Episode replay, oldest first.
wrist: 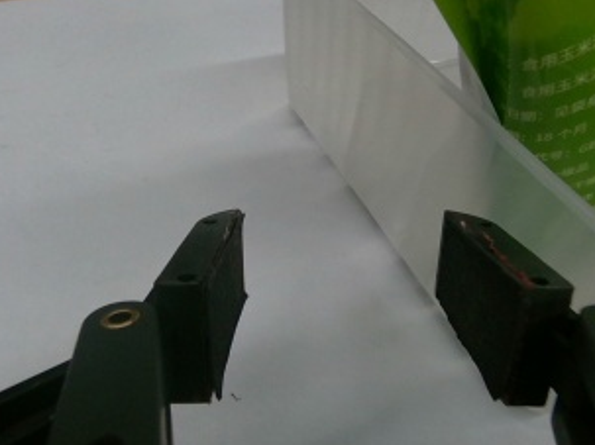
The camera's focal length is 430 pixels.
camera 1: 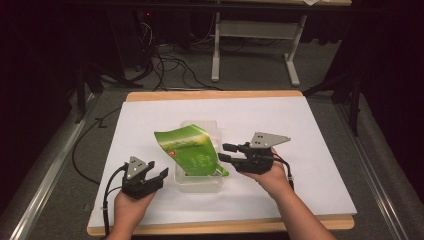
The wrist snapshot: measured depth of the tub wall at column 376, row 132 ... 17cm
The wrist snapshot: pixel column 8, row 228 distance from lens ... 20cm
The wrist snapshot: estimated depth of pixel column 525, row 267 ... 7cm
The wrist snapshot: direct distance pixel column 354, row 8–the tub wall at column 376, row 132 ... 5cm
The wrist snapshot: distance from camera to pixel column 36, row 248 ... 19cm
